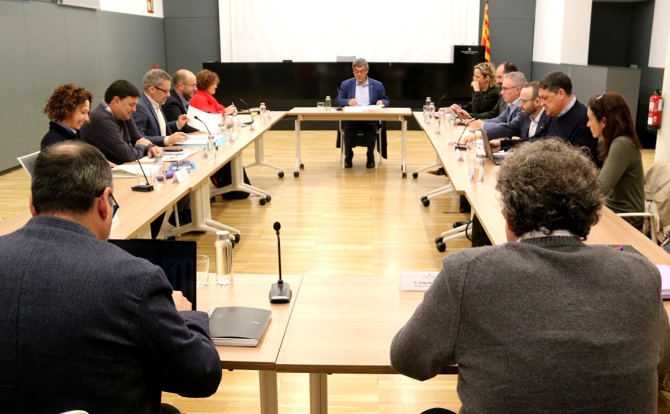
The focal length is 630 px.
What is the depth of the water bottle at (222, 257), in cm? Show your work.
Opposite edges: (223, 230), (223, 285)
True size across the line of sight ≈ 19.5 cm
Apparent size = 285 − 230 = 55 px
Depth = focal length × true size ÷ apparent size = 630 × 19.5 ÷ 55 = 223.4 cm
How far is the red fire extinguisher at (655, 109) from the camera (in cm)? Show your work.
Opposite edges: (657, 89), (653, 130)
True size across the line of sight ≈ 35.6 cm
Apparent size = √((657 − 653)² + (130 − 89)²) = 41 px
Depth = focal length × true size ÷ apparent size = 630 × 35.6 ÷ 41 = 547.0 cm
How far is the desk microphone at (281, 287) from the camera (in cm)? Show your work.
Opposite edges: (279, 221), (278, 303)
True size across the line of sight ≈ 27.3 cm
Apparent size = √((279 − 278)² + (303 − 221)²) = 82 px
Depth = focal length × true size ÷ apparent size = 630 × 27.3 ÷ 82 = 209.7 cm
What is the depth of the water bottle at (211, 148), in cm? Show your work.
Opposite edges: (211, 135), (211, 161)
True size across the line of sight ≈ 18.9 cm
Apparent size = 161 − 135 = 26 px
Depth = focal length × true size ÷ apparent size = 630 × 18.9 ÷ 26 = 458.0 cm
